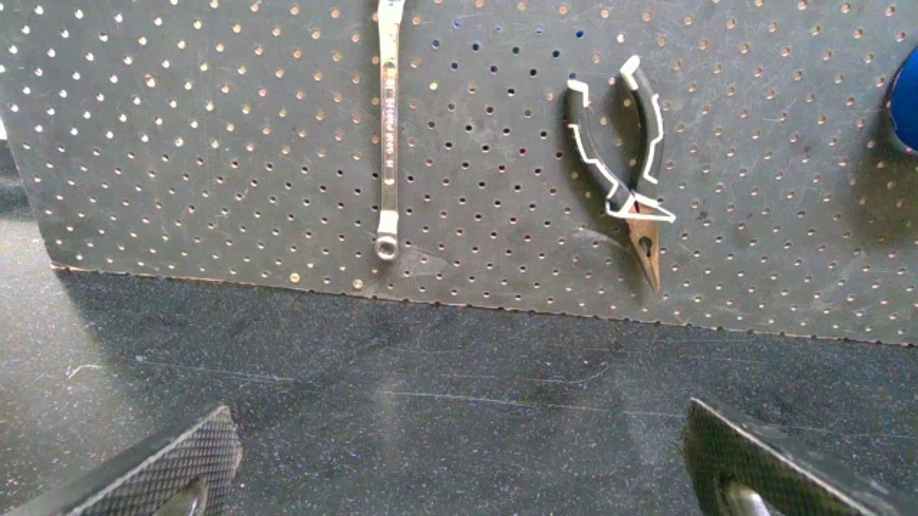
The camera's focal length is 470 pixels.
> Looking at the gripper, is the pliers at (633, 205) off to its left or its right?
A. left B. right
B.
> I need to line up with the pegboard at (192, 106). How far sideways?
A. left by 196 mm B. right by 196 mm
A.
> I need the approach-axis distance from the fingertips to the pliers at (633, 205).
A. 241 mm B. 120 mm
A.
> does the slim silver wrench at (390, 238) fall within 490 mm of gripper tips
A. Yes B. No
A.
> The pegboard at (192, 106) — how far ahead of the fingertips along the approach axis?
A. 137 mm B. 474 mm C. 255 mm
C.
> Give the vertical distance between the gripper's pointing direction and the pegboard at (192, 106) in the hand-mounted camera view.
A. up by 25 mm B. down by 25 mm
A.
